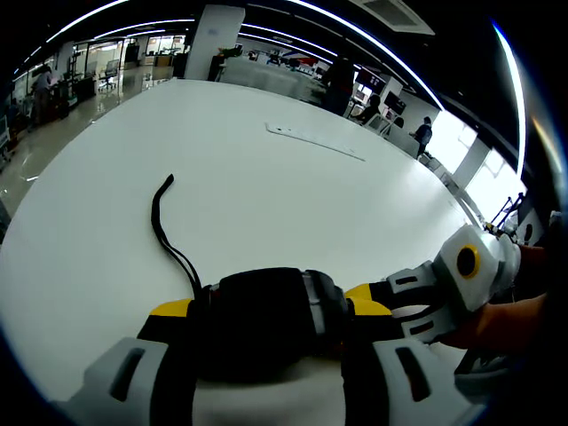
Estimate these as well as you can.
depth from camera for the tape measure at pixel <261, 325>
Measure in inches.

3 inches

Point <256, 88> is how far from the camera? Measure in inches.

33 inches

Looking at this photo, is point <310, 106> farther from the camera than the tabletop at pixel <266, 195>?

yep

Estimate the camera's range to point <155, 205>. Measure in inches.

7 inches

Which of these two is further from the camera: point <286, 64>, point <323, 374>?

point <286, 64>

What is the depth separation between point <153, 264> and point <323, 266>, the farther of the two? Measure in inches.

2 inches

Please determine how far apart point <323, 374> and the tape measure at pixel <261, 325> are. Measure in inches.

4 inches

